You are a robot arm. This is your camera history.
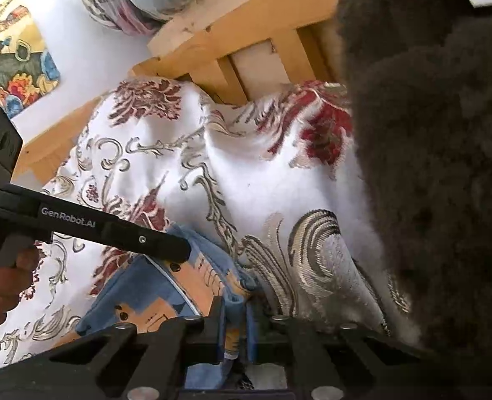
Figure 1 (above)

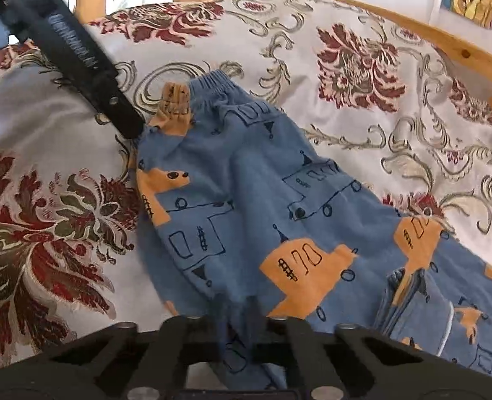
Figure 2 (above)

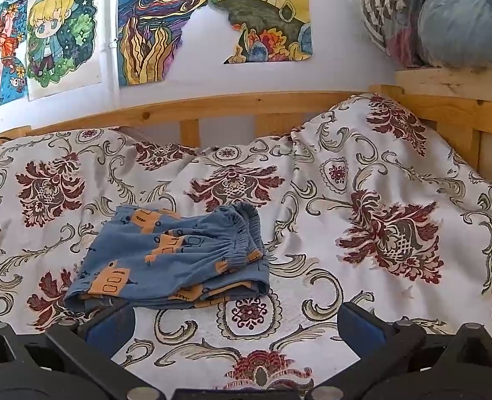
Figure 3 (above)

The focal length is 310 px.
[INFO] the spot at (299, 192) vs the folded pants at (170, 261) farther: spot at (299, 192)
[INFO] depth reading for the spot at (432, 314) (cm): 22.9
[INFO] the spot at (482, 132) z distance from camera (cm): 44.8
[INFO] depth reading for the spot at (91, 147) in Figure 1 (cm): 47.8
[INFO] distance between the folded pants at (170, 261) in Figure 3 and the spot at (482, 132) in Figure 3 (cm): 56.9
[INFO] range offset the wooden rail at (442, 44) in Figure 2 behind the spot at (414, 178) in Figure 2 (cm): 19.6
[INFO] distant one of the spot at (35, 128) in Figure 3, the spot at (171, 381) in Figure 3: spot at (35, 128) in Figure 3
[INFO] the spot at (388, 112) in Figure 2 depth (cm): 38.5
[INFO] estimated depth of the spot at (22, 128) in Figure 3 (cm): 73.0
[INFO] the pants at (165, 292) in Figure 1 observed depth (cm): 20.8
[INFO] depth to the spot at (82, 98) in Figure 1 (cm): 70.0
